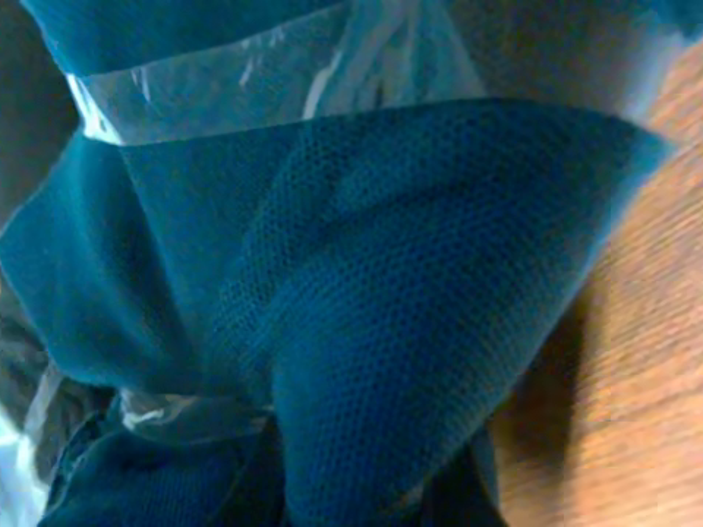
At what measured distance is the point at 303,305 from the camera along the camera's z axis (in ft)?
0.233

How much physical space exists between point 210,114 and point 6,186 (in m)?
0.131

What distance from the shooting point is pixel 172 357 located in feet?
0.317

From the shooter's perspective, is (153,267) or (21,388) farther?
(21,388)

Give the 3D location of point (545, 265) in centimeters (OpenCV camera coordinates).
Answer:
(2.7, 0.0, 6.7)

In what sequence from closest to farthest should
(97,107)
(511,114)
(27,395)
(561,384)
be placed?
(511,114)
(97,107)
(561,384)
(27,395)

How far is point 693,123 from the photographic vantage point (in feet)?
0.292

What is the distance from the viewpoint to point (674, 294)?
96 millimetres

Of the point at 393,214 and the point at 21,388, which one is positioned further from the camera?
the point at 21,388

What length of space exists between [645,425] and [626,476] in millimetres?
14

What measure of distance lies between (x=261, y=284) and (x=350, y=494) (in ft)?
0.111

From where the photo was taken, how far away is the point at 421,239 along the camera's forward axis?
0.064m

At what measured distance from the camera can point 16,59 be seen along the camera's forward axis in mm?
154

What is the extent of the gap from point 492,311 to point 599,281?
51 millimetres

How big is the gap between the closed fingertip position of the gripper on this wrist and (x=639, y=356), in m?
0.067

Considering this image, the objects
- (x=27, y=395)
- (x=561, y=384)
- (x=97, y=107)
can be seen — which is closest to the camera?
(x=97, y=107)

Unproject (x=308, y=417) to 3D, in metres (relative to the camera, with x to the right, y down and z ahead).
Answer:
(-0.006, 0.022, 0.066)

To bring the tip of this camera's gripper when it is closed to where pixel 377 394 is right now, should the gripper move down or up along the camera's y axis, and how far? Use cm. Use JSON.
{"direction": "up", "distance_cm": 1.7}

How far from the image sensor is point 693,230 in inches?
3.62

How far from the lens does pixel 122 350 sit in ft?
0.330

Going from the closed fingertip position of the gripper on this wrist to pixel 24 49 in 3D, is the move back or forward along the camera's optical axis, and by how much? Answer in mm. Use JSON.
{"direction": "forward", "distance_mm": 58}

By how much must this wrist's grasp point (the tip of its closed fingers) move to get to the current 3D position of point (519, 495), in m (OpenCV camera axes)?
(0.048, 0.025, 0.029)

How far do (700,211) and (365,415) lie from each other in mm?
74

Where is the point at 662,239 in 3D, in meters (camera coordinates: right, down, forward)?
(0.060, -0.005, 0.095)

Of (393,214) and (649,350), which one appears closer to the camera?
(393,214)

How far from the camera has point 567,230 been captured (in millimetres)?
68

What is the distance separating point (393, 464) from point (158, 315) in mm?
57
